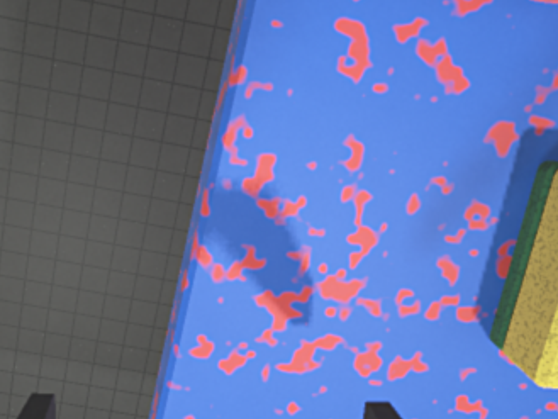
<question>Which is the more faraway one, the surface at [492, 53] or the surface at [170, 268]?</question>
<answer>The surface at [170, 268]</answer>
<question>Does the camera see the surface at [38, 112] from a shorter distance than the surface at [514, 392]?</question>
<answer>No</answer>
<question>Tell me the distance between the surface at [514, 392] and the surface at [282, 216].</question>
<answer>0.094 m</answer>
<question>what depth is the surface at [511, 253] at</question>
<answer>0.168 m</answer>
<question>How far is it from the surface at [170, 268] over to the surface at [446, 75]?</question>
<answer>0.992 m</answer>
